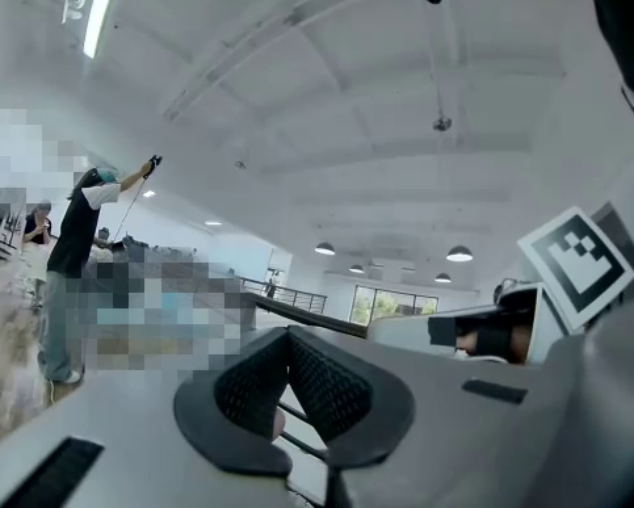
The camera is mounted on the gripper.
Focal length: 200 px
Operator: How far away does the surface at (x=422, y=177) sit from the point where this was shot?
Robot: Maybe 363.9 cm.
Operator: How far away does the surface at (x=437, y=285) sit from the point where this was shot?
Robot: Maybe 670.0 cm.
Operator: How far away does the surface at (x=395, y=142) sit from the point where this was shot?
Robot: Maybe 296.2 cm.
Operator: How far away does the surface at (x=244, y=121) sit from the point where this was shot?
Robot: Maybe 278.1 cm.
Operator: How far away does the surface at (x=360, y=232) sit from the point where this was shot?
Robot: Maybe 653.0 cm.
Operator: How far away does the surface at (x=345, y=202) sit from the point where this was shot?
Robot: Maybe 500.9 cm.
